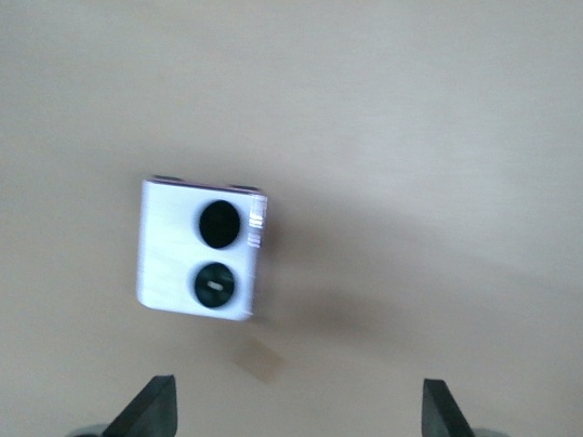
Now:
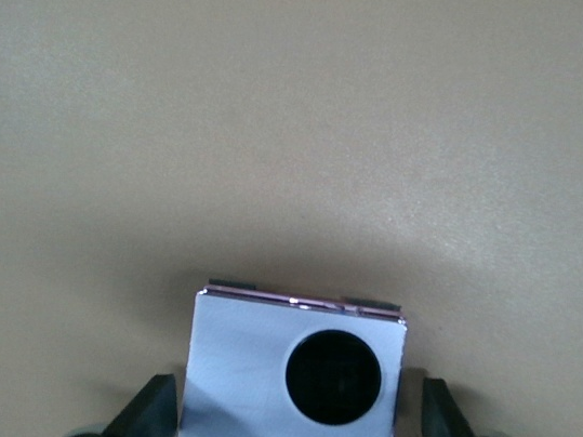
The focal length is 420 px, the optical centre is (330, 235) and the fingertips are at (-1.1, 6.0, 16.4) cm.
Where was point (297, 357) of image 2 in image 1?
[198, 215]
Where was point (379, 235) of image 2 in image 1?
[251, 149]
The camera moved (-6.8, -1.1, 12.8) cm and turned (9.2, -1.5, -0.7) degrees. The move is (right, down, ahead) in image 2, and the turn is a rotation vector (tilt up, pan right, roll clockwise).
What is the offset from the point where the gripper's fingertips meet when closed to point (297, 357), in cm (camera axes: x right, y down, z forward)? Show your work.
Match in image 1: (198, 215)
Lens distortion: small
With the camera's turn undone = (198, 215) rotated by (-9.2, 1.5, 0.7) degrees = (209, 281)
Disparity in x = 209 − 297 = -88 px
Pixels from centre = 209 − 330 = -121 px
Depth = (focal length × move right − pixels from centre × move ahead) / disparity = (420 × (-6.8) − (-121) × 12.8) / (-88) = (-2856 − (-1548.8)) / (-88) = -1307.2 / (-88) = 14.9 cm
Right of the camera = (x − centre x) × depth / focal length = (297 − 330) × 14.9 / 420 = -1.2 cm
Down from the camera = (y − centre y) × depth / focal length = (357 − 235) × 14.9 / 420 = 4.3 cm
Offset = (right, down, depth) − fingertips = (-1.2, 4.3, 14.9) − (-1.1, 6.0, 16.4) = (-0.1, -1.7, -1.5) cm
Between the fingers? maybe
